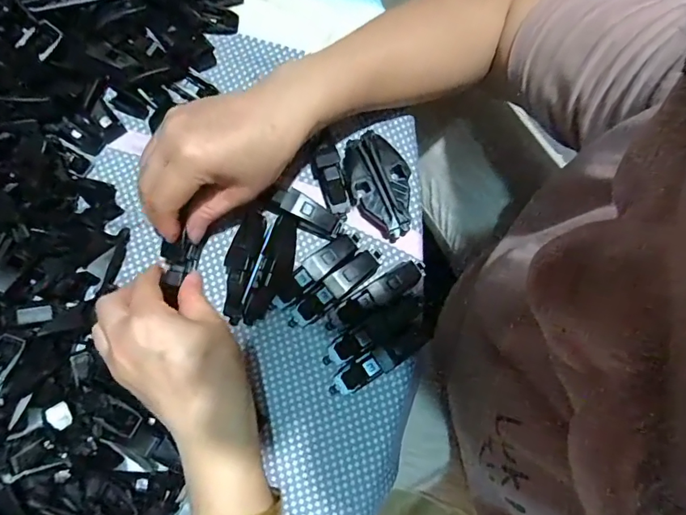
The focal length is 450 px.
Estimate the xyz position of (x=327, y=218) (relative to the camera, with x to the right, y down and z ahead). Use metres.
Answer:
(-0.011, -0.029, 0.326)

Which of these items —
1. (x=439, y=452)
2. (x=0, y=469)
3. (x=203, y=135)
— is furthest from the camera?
(x=439, y=452)

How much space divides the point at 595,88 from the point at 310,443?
299mm

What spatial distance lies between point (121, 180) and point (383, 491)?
300mm

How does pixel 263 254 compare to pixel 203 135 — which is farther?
pixel 263 254

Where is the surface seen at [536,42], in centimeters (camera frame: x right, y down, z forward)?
(13.3, -14.8, 30.8)

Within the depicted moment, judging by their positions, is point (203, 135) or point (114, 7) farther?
point (114, 7)

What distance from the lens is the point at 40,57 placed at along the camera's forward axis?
0.326 m

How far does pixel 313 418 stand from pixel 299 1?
335 mm

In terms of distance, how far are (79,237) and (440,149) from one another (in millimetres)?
338

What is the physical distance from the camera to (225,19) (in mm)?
365

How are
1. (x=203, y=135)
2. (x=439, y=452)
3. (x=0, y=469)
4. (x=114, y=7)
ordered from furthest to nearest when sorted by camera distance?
1. (x=439, y=452)
2. (x=114, y=7)
3. (x=0, y=469)
4. (x=203, y=135)

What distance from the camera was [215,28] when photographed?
14.35 inches

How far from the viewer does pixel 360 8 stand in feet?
1.241

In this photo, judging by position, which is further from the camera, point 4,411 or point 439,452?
point 439,452

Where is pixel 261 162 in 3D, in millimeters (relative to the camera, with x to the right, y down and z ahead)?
(-51, -59, 279)

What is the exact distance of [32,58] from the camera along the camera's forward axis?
1.063 feet

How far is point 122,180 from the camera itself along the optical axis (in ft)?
1.132

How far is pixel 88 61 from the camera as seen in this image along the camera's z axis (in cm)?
34.1

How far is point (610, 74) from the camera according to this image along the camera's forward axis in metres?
0.271

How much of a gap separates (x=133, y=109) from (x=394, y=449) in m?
0.323

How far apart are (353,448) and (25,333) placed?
241 millimetres

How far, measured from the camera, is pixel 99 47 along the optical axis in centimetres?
34.3
